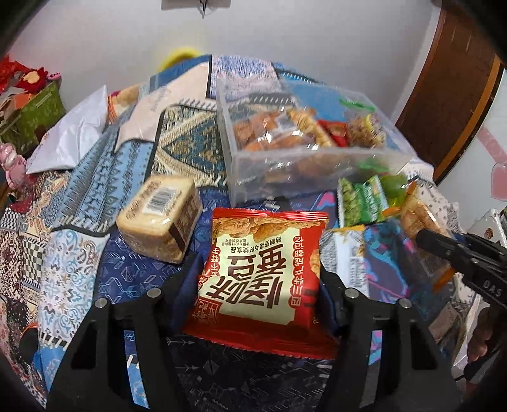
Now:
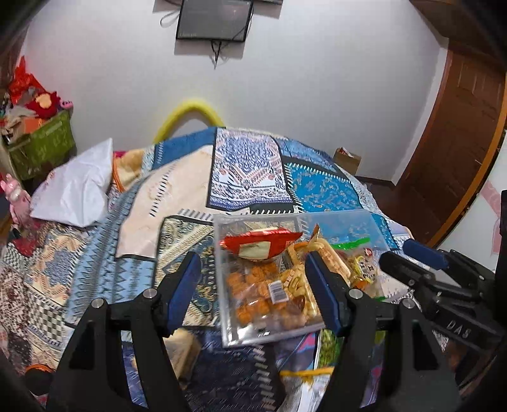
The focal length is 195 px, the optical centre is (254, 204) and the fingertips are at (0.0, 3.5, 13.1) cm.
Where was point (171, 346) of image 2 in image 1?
[166, 189]
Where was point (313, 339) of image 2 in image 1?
[332, 197]
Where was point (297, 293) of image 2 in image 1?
[307, 131]
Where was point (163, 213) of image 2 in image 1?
[163, 106]
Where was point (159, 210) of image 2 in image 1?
[160, 106]
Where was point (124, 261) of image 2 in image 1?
[122, 148]
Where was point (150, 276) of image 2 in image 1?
[149, 154]
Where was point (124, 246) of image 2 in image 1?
[123, 137]
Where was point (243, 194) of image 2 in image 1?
[241, 91]
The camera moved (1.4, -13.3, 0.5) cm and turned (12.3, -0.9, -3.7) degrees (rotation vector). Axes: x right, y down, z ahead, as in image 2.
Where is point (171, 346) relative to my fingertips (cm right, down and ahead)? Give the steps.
Match in image 1: (166, 189)
Lens distortion: too large to triangulate
Estimated depth: about 15.3 cm
Right of the camera: about -8.8 cm
Down from the camera: about 15.1 cm
Offset = (right, down, depth) - fingertips = (-8.8, 15.1, 15.3) - (0.0, 3.5, 13.1) = (-8.8, 11.6, 2.2) cm
Is that point where the fingertips would close? no
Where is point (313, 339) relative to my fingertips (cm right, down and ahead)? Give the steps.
Match in image 1: (332, 197)
Lens distortion: too large to triangulate
Estimated depth: about 20.1 cm
Right of the camera: about 7.7 cm
Down from the camera: about 17.6 cm
Offset = (right, down, depth) - fingertips = (7.7, 17.6, 20.1) - (0.0, 3.5, 13.1) = (7.7, 14.1, 7.0) cm
Is that point where the fingertips would close? no
